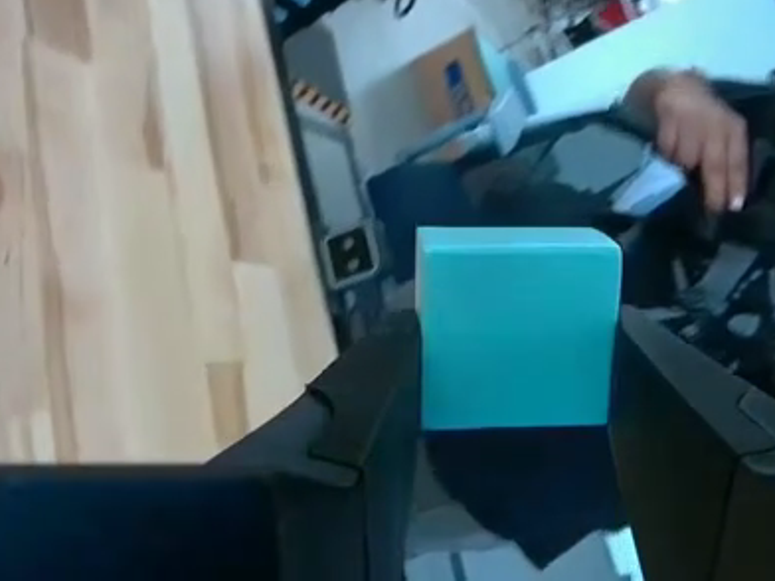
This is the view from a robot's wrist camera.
**Question:** Give me the range from the camera to the teal block. Measure in inches.
**Answer:** 3.7 inches

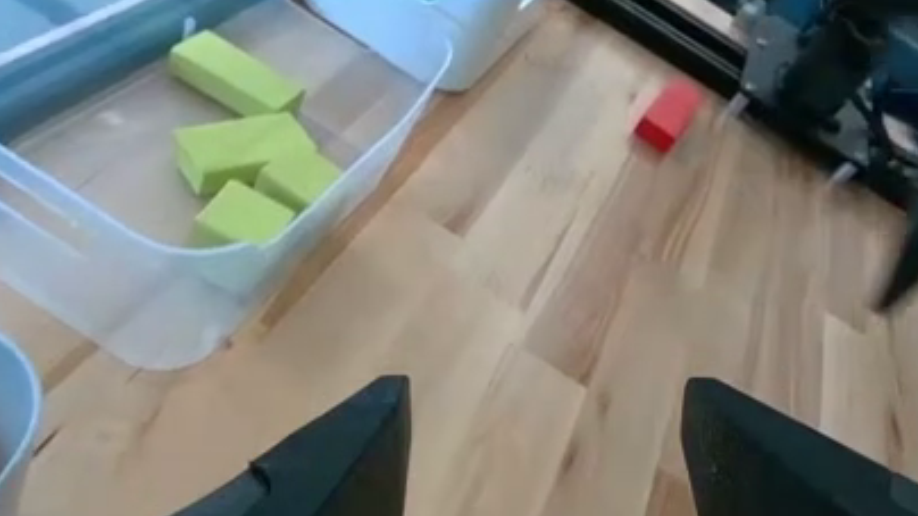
**Question:** Give me the range from the camera to the yellow-green block at (212, 64). Measure in inches.
**Answer:** 14.2 inches

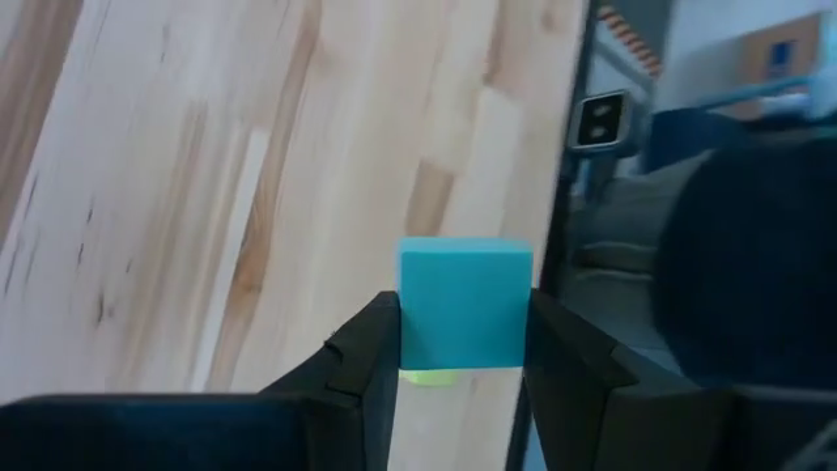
**Question:** Give me the range from the camera to the teal block. Measure in inches.
**Answer:** 3.7 inches

